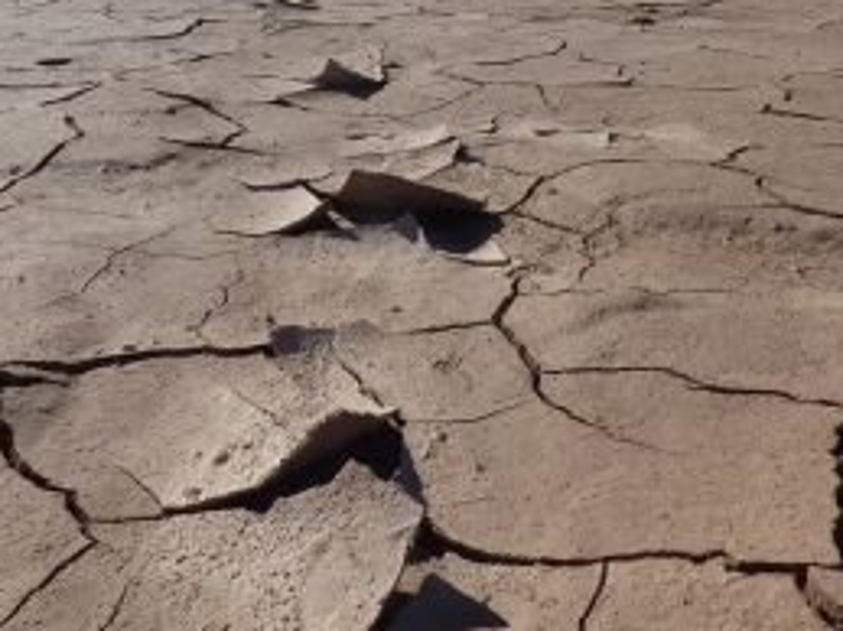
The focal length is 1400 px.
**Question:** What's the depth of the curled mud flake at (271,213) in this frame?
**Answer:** Roughly 49.1 inches

